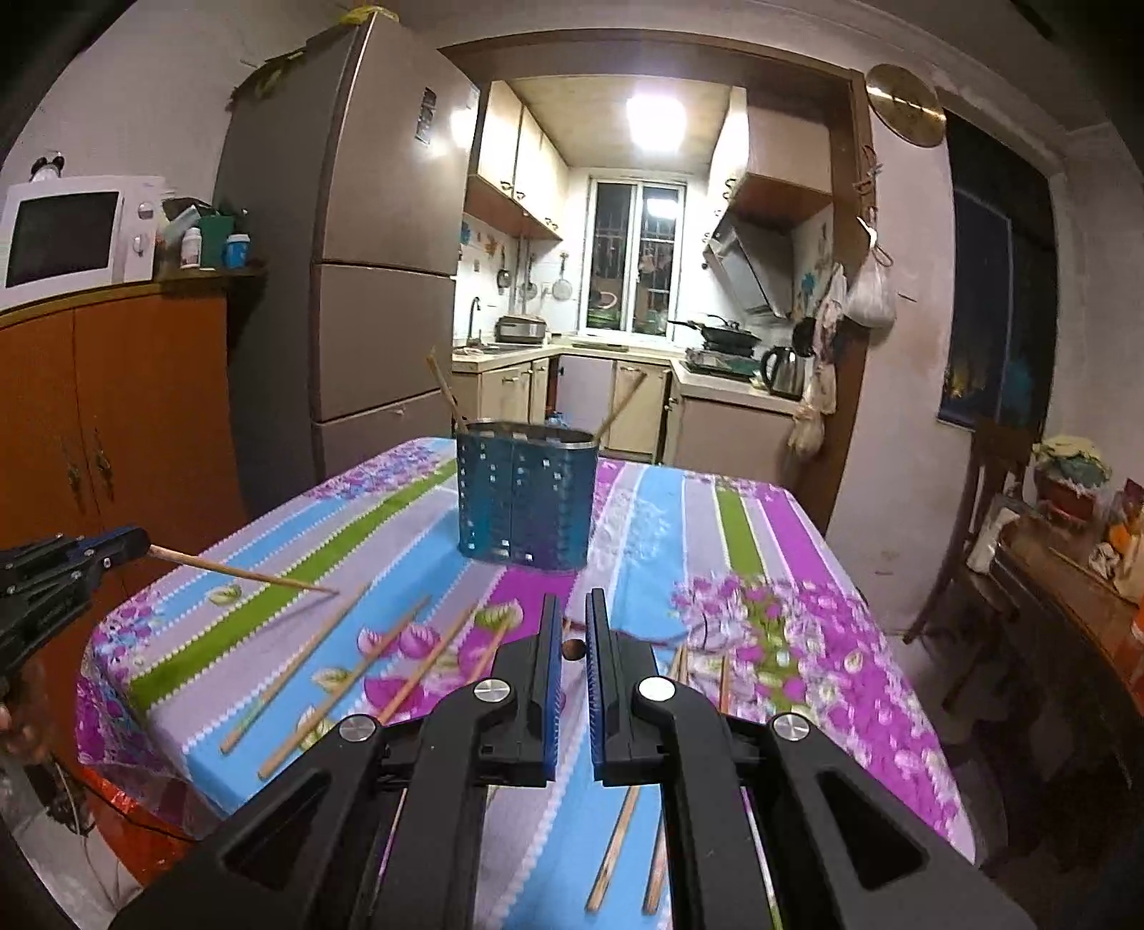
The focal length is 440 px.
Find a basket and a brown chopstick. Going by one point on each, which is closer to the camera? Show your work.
Basket: at (526, 482), depth ≈ 43.7 cm
Brown chopstick: at (371, 657), depth ≈ 31.5 cm
Depths: 31.5 < 43.7
Answer: brown chopstick
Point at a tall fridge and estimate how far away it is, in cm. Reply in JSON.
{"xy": [343, 153], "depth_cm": 64.9}
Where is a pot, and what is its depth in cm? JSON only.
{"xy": [728, 337], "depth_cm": 206.5}
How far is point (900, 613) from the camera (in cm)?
141.9
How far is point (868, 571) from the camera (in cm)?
139.1
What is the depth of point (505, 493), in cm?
44.6
